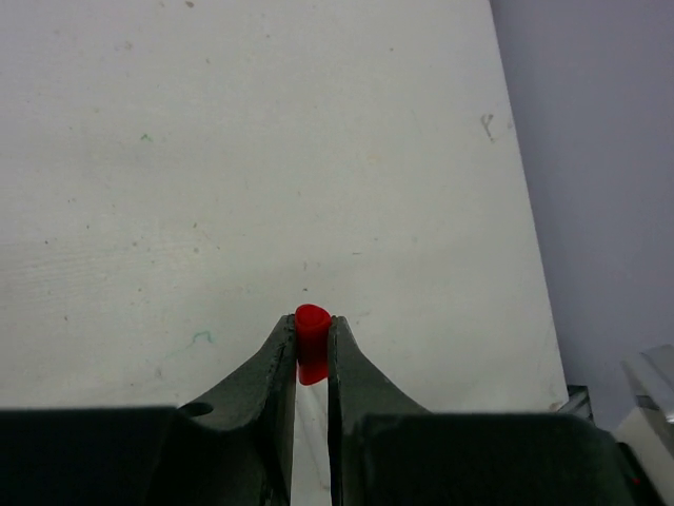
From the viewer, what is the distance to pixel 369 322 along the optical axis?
0.40m

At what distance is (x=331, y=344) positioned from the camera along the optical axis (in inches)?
4.82

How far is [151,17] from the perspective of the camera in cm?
30.3

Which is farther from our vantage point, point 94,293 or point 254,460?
point 94,293

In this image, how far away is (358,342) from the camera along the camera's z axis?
386 millimetres

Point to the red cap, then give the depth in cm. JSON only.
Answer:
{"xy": [312, 345], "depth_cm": 13.4}

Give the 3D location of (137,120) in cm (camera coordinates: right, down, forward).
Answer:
(-14.5, -9.5, 28.6)

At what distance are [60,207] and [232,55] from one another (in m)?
0.19

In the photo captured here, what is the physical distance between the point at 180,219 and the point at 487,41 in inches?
23.13

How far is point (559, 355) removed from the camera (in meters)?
0.65

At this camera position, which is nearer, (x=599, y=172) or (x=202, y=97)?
(x=202, y=97)

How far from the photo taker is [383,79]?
18.44 inches

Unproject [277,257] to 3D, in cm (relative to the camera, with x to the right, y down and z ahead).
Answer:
(-5.5, 0.1, 34.3)

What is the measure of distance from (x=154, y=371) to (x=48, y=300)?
0.08 metres

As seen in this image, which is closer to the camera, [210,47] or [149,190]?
[149,190]

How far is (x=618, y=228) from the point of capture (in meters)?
0.61

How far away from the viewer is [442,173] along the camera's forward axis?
0.52m

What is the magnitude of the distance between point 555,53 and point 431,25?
245mm
